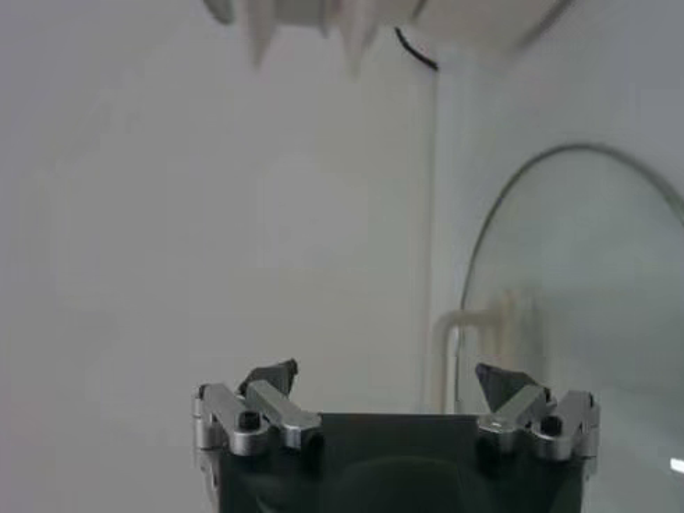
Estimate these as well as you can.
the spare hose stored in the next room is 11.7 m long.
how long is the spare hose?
11.7 m
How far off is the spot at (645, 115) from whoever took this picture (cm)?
That's 19.7 cm.
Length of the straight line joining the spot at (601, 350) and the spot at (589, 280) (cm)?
Roughly 3.6 cm in a straight line.
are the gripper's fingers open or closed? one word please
open
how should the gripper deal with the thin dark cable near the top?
steer clear so it doesn't snag
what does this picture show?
a black and silver robot gripper in front of a plain pale wall, with a curved thin line and a blurry pale bent piece on the right and something whitish hanging at the top.
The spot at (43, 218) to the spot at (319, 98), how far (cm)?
roughly 34.5 cm
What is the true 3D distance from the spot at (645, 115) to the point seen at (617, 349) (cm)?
approx 10.8 cm
